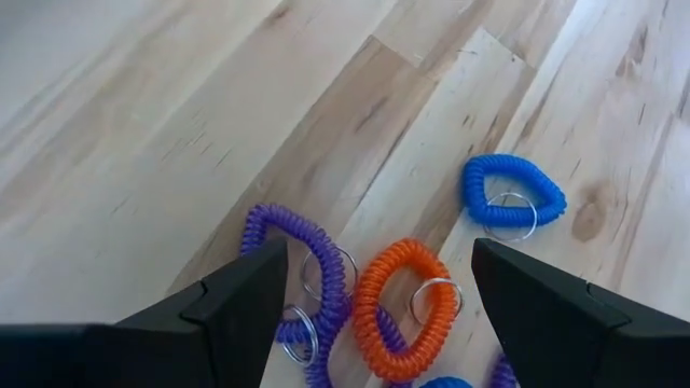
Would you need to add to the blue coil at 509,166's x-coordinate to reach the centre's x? no
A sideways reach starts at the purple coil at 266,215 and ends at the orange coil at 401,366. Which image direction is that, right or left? right
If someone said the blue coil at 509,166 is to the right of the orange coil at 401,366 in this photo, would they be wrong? no
